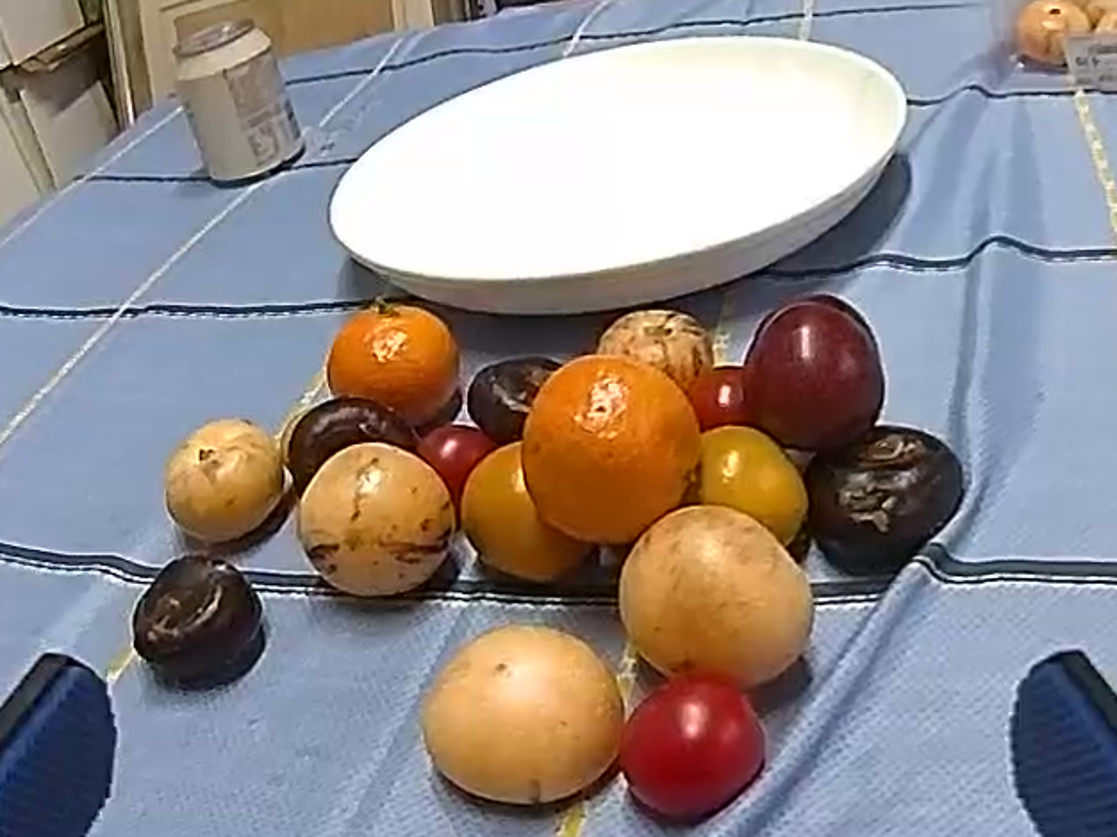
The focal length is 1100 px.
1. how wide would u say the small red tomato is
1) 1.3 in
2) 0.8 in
1)
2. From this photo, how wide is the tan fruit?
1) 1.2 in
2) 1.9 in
2)
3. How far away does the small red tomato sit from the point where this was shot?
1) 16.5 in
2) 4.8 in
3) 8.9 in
3)
